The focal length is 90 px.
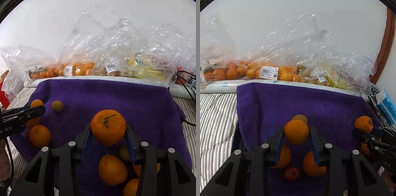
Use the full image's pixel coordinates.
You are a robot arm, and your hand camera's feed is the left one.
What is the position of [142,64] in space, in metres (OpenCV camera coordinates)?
(0.107, -0.083, 0.198)

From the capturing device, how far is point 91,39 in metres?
0.277

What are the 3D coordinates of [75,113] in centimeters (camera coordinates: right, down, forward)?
(-4.7, 3.1, 18.5)

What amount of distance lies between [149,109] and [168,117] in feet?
0.139

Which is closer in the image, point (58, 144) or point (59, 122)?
point (58, 144)

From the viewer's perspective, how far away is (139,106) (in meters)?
0.168

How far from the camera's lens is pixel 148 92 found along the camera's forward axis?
167 mm

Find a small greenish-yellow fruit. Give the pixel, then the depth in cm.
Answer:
(57,106), 18.4 cm

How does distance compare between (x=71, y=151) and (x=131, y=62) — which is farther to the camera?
(x=131, y=62)

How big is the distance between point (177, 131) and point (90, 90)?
7.52 inches

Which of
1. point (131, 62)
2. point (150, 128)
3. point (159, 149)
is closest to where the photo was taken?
point (159, 149)

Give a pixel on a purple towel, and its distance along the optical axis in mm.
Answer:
(106, 96), 202 mm

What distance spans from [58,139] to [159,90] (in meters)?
0.214

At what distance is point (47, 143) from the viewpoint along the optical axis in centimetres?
12.8

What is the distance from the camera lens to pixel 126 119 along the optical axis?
0.506 feet

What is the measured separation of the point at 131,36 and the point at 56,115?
0.296 metres

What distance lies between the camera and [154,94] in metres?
0.161

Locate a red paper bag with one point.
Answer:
(2, 93)

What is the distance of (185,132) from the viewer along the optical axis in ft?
0.339

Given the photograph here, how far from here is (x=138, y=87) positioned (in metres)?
0.175
